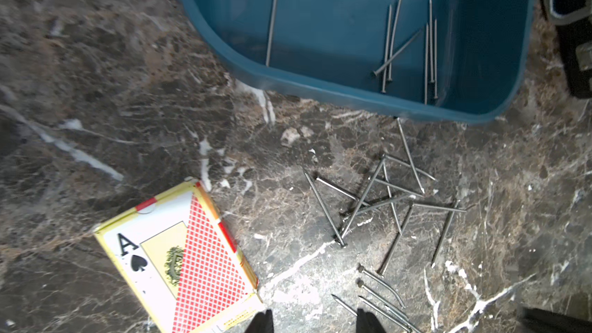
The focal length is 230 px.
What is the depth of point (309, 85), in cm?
13.1
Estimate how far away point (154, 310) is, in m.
0.158
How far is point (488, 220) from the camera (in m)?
0.276
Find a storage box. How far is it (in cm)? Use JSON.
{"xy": [349, 41], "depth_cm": 20.3}
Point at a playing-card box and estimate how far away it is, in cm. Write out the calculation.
Location: (179, 262)
Edges: (143, 202), (222, 330)
Apparent span = sqrt((222 - 143)**2 + (330 - 202)**2) = 150 px
Real span ~ 10.2 cm
Distance from the camera = focal length * real span / apparent span = 230 * 10.2 / 150 = 15.6 cm
